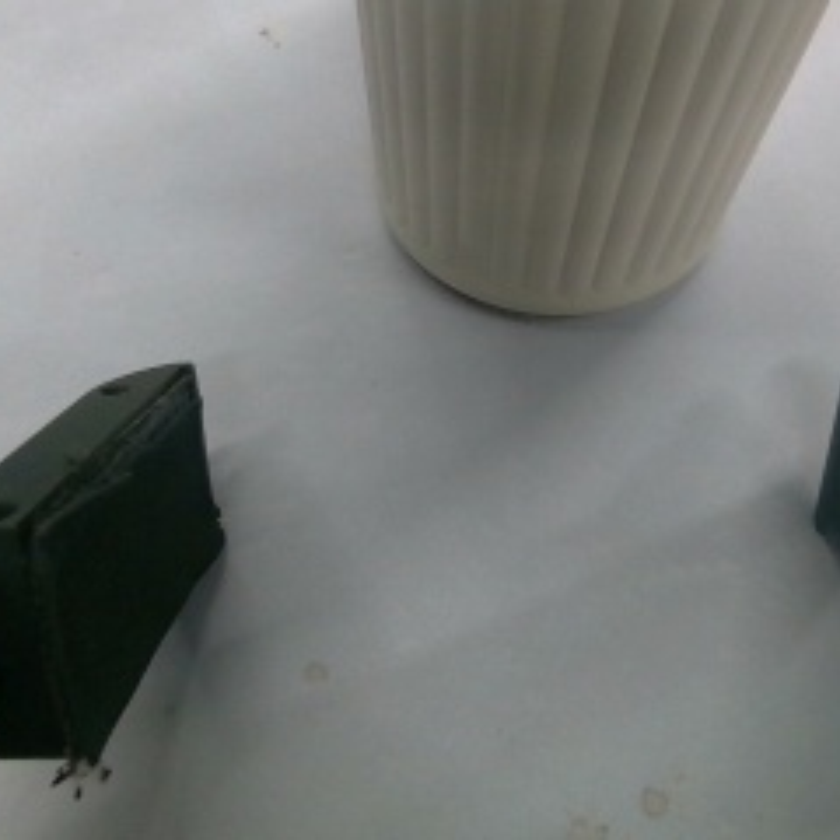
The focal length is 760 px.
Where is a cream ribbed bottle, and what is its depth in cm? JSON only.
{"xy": [575, 141], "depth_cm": 8.5}
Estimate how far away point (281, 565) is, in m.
0.10
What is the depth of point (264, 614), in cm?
9.7
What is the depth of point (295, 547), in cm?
10.1
